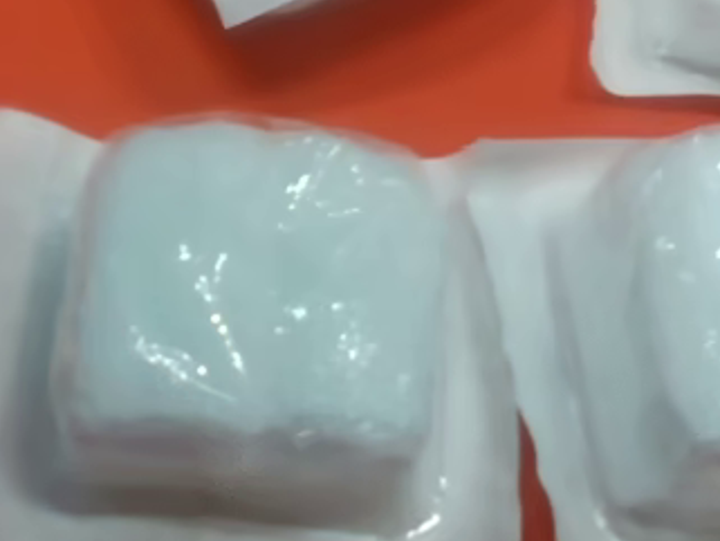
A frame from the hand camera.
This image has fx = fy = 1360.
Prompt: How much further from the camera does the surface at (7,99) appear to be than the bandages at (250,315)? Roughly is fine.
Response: Approximately 5 cm.

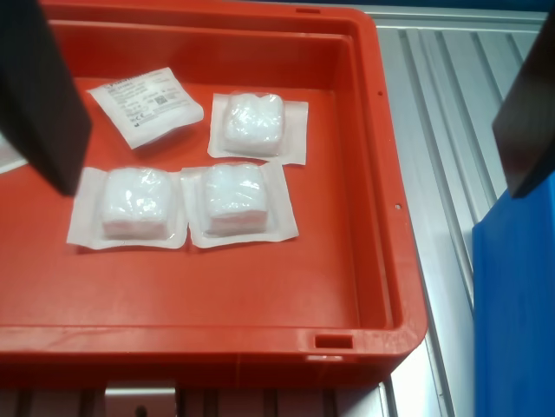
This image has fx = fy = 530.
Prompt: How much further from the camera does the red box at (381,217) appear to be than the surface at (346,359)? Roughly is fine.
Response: Approximately 5 cm.

